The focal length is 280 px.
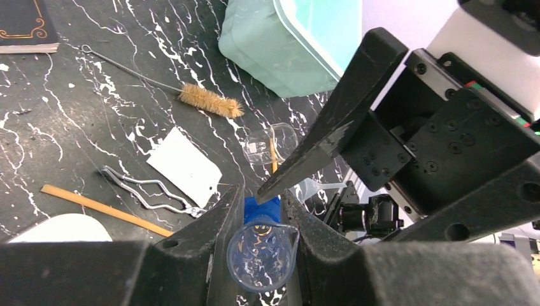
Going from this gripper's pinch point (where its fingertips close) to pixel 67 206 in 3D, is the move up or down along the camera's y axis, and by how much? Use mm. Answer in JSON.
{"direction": "down", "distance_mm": 30}

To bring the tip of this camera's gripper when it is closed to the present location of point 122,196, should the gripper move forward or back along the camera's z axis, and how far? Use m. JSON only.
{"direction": "forward", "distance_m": 0.140}

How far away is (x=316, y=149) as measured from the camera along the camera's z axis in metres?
0.16

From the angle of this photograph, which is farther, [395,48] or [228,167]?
[228,167]

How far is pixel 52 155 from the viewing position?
0.25 m

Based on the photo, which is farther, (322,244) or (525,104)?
(525,104)

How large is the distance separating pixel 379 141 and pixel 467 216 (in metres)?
0.07

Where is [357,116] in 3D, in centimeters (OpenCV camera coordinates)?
(5.3, -2.2, 15.9)

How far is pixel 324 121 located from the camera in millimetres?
161

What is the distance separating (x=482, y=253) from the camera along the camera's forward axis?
3.3 cm

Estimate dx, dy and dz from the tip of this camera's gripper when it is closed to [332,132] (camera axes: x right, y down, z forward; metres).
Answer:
(0.042, -0.031, 0.011)

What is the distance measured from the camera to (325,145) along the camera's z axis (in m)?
0.17

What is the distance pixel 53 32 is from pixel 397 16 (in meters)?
0.64

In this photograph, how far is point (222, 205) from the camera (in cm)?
11.0

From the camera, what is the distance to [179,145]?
34.7 cm

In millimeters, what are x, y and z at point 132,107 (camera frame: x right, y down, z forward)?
(-150, -55, 311)

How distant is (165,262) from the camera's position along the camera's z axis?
3.4cm

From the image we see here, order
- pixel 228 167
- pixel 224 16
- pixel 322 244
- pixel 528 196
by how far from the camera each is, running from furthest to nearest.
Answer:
pixel 224 16
pixel 228 167
pixel 528 196
pixel 322 244

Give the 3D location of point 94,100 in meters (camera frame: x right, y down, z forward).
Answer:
(-0.176, -0.057, 0.281)

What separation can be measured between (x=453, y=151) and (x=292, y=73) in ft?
1.04

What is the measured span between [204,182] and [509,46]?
32.0 centimetres

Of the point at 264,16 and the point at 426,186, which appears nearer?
the point at 426,186

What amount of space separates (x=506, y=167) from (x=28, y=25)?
1.155 ft

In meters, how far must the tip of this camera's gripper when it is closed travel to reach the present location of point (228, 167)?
0.26

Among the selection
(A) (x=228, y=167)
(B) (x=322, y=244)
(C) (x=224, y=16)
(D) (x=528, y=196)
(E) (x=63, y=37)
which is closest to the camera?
(B) (x=322, y=244)

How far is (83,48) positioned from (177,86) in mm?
109

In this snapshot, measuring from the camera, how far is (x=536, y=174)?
0.11m
